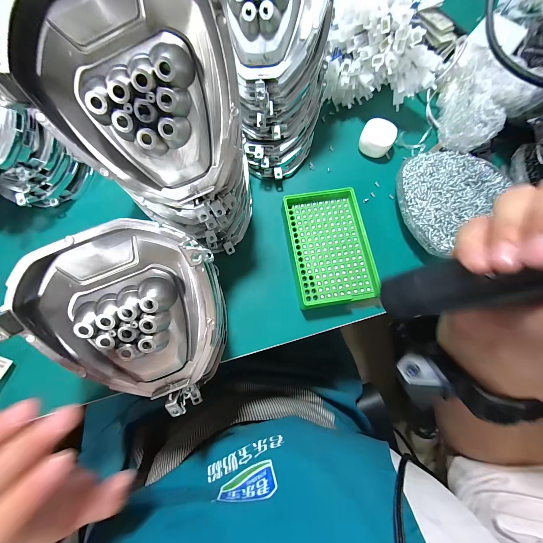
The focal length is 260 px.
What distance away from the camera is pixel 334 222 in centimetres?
32.0

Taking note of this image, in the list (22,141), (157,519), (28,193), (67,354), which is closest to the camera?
(67,354)

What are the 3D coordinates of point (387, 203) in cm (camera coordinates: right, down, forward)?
(15.7, -9.2, 34.8)

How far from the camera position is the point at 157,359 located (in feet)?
0.666

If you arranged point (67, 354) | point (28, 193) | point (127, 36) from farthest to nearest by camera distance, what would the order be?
point (28, 193)
point (67, 354)
point (127, 36)

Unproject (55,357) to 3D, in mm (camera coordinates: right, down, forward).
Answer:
(-162, 64, 192)

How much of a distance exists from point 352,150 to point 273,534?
43.9cm

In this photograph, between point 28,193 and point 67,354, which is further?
point 28,193

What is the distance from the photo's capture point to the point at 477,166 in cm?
31.5

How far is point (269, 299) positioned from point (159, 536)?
22.7 centimetres

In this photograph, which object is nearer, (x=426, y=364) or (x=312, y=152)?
(x=426, y=364)

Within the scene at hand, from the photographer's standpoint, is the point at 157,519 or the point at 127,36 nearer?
the point at 127,36

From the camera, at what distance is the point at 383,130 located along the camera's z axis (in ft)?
1.131

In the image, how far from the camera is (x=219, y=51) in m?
0.160

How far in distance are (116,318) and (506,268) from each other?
23.0cm

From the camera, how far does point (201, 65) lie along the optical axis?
0.170m

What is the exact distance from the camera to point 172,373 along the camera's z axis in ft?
0.690

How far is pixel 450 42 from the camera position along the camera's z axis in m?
0.363

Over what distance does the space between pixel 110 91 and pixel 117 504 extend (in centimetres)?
27.4

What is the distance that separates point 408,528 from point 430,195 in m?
0.321

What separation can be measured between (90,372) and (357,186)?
0.363 metres

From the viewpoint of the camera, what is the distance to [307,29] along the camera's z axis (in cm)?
23.8

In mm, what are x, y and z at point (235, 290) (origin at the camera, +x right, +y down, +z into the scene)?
(-43, 23, 305)
